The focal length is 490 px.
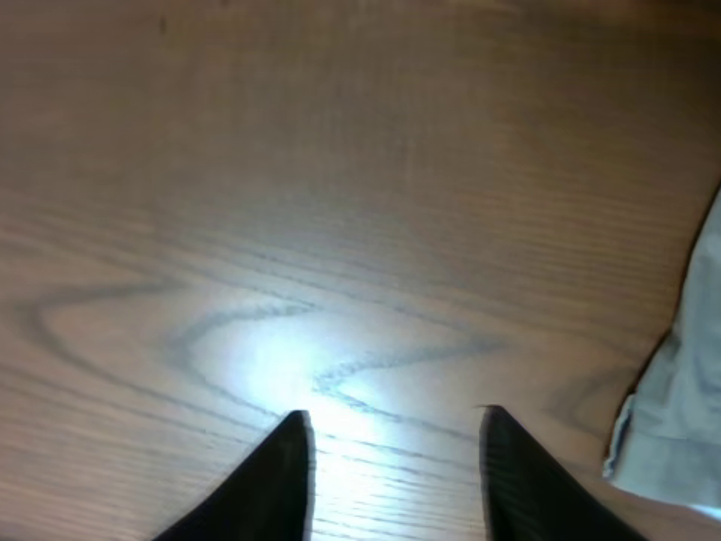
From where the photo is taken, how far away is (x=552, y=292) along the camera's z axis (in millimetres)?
273

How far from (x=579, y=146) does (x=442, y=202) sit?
8.1 centimetres

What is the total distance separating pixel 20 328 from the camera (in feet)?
1.042

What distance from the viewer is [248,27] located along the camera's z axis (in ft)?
0.891

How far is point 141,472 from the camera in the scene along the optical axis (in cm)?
32.3

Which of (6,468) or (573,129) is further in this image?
(6,468)

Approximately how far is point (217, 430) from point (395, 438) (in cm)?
11.2

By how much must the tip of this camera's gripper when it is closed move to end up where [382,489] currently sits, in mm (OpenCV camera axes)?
(8, 102, 210)

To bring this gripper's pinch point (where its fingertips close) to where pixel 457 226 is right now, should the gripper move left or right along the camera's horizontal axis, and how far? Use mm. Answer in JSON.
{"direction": "right", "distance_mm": 49}

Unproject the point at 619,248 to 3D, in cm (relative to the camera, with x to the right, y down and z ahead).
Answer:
(14.6, -1.2, 26.5)

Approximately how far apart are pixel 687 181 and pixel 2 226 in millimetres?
400

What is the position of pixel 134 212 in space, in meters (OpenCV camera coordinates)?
(-0.133, -0.034, 0.296)

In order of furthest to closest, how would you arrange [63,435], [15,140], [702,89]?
[63,435] → [15,140] → [702,89]

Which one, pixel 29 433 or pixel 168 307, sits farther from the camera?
pixel 29 433

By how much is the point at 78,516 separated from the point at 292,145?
282 mm

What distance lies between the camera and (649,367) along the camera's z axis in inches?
10.44

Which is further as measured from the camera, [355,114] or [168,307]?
[168,307]

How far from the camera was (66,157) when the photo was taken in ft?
0.970

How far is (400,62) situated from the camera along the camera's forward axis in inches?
10.42

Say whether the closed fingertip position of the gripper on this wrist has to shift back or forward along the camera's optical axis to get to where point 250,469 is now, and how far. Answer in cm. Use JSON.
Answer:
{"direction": "back", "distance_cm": 2.4}

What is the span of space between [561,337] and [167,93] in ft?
0.871

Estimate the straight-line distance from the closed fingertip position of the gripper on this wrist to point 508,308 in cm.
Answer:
20.0

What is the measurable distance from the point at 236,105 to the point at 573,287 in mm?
217

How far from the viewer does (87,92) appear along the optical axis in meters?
0.288

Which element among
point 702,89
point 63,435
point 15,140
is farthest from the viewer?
point 63,435

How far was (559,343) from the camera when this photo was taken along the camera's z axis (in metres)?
0.277

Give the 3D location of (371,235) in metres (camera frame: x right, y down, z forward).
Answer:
(0.007, -0.020, 0.282)
